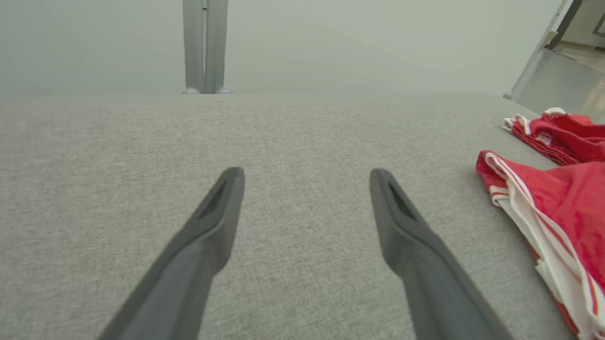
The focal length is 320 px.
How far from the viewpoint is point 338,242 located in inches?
7.72

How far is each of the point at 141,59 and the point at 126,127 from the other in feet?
1.196

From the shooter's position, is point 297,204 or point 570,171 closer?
point 297,204

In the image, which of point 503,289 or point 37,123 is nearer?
point 503,289

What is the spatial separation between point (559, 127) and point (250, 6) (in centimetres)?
52.1

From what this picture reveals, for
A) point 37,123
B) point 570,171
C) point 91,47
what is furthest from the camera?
point 91,47

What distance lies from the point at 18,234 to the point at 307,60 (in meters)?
0.612

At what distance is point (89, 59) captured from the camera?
0.515m

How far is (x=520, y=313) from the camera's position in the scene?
0.604 ft

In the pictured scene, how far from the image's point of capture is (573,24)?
340.8 centimetres

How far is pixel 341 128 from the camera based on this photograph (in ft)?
1.047

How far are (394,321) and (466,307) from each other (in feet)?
0.374

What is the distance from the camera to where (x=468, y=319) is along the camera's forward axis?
0.203ft

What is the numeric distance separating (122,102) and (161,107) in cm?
3.9

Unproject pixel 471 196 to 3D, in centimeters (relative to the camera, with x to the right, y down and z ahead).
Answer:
(14.3, 2.3, 26.3)

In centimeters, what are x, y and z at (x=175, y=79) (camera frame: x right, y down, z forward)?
(-24.7, -17.7, 59.7)

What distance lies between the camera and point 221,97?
13.87 inches

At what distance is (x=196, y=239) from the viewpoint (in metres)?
0.076

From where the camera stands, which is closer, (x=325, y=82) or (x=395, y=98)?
(x=395, y=98)

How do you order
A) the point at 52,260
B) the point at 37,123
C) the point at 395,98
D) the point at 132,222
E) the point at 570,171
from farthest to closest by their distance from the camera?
the point at 395,98 > the point at 570,171 > the point at 37,123 > the point at 132,222 > the point at 52,260

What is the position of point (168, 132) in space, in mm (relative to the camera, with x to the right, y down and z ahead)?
(-113, -32, 260)

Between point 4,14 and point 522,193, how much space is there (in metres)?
0.693

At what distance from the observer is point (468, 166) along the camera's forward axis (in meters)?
0.305
